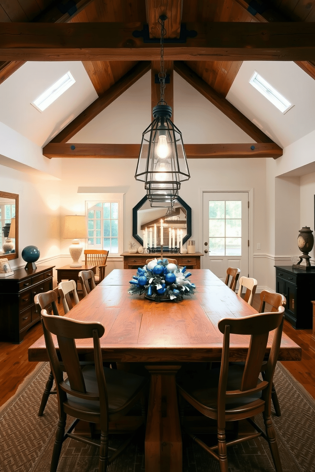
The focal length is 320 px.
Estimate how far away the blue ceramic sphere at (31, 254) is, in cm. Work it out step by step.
Opposite edges: (21, 253), (40, 253)
True size ≈ 27.2 cm
Apparent size = 40 − 21 = 19 px
Depth = focal length × true size ÷ apparent size = 320 × 27.2 ÷ 19 = 458.1 cm
